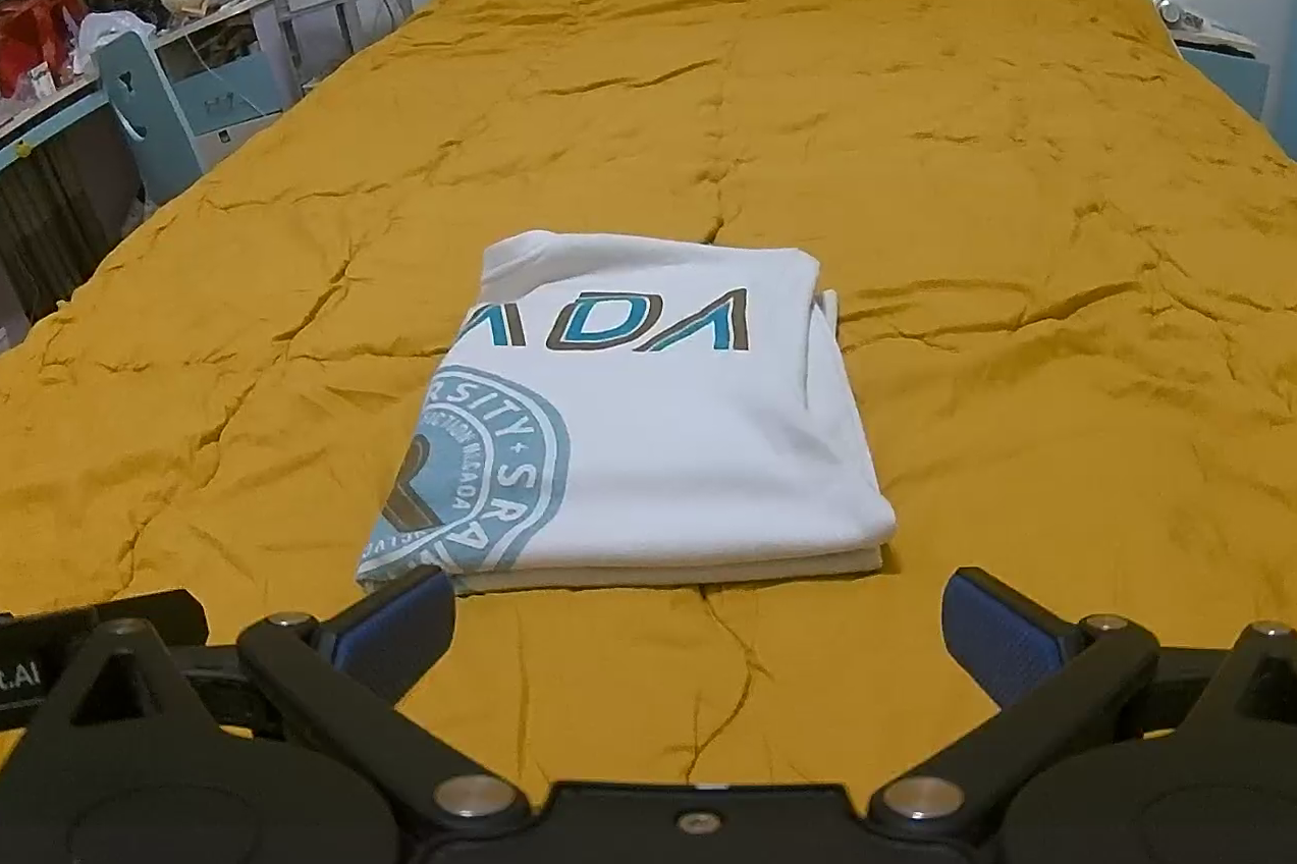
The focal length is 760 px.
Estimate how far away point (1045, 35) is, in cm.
104.3
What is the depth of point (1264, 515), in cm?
28.2
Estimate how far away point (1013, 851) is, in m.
0.05
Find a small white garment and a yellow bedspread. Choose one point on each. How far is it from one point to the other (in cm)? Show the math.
Small white garment: pixel (636, 411), depth: about 37.8 cm
Yellow bedspread: pixel (1145, 374), depth: about 38.9 cm
Difference across the image: about 29.4 cm
Depth difference = 38.9 - 37.8 = 1.1 cm
Total distance = sqrt(difference across the image^2 + depth difference^2) = sqrt(29.4^2 + 1.1^2) = 29.4 cm
